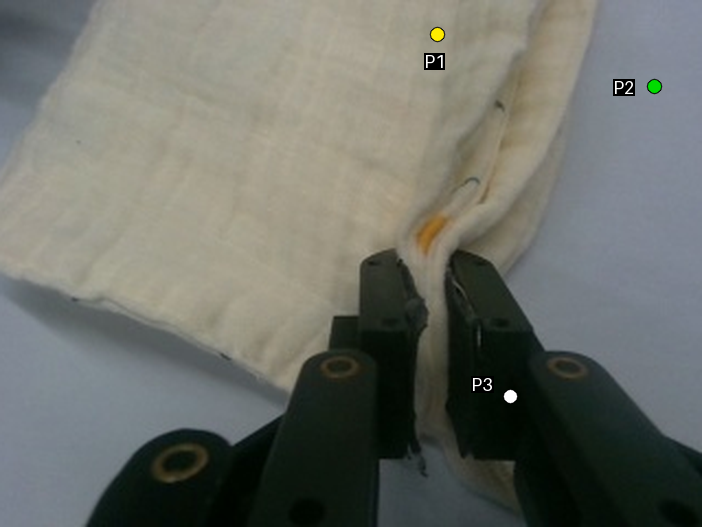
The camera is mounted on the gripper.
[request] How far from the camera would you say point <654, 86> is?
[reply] 5.2 inches
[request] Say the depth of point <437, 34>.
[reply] 5.3 inches
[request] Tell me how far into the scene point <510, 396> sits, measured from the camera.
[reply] 2.8 inches
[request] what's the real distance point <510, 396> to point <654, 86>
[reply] 4.5 inches
